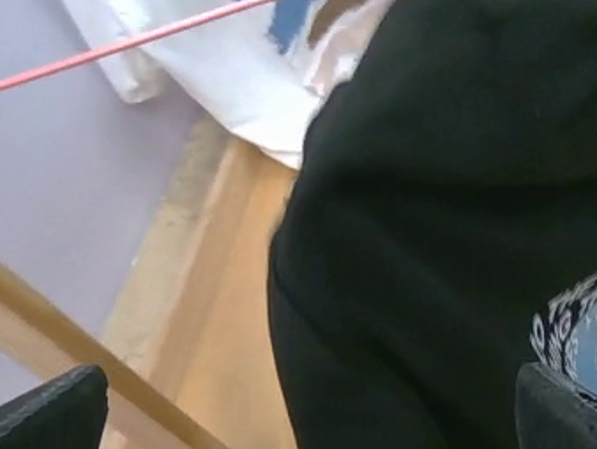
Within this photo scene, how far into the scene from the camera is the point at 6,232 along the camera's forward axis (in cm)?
62.1

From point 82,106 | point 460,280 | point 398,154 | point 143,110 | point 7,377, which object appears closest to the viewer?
point 398,154

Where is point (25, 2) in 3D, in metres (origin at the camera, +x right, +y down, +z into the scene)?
(-0.246, -0.199, 0.649)

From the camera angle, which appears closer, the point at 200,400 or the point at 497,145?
the point at 497,145

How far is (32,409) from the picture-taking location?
11.6 centimetres

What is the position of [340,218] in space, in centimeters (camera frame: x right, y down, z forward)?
(1.0, -0.1, 15.9)

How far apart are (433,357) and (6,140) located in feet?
1.78

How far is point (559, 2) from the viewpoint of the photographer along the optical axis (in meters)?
0.15

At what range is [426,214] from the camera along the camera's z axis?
0.17 meters

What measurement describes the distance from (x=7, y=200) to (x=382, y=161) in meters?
0.55

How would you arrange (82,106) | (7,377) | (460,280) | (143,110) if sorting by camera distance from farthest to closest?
(143,110) > (82,106) > (7,377) > (460,280)

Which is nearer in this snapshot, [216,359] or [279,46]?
[216,359]

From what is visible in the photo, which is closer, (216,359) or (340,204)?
(340,204)

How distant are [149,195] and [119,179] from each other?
5.2cm

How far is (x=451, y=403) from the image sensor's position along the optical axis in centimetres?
18.6

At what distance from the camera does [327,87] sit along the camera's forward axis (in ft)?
2.46

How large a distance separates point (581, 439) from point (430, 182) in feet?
0.23

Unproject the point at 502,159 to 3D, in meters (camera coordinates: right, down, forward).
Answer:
(0.047, -0.015, 0.158)

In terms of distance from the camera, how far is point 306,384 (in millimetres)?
175

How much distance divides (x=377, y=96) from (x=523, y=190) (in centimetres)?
5.3

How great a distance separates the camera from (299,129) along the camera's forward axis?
29.33 inches

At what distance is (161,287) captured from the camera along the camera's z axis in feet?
2.38

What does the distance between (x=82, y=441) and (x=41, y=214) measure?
0.56 m
